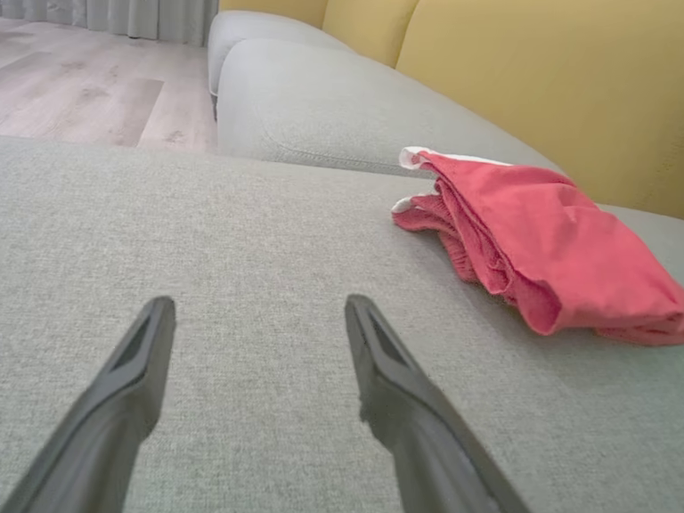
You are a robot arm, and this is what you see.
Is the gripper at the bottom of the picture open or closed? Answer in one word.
Open
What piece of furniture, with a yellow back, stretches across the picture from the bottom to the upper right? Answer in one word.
Sofa
I need to know which is nearer the camera, the red garment @ [556, 248] or pixel [497, 46].
The red garment @ [556, 248]
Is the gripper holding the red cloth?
No, it isn't holding it.
How far off is pixel [677, 90] from the red garment @ [556, 248]?
Around 63.8 cm
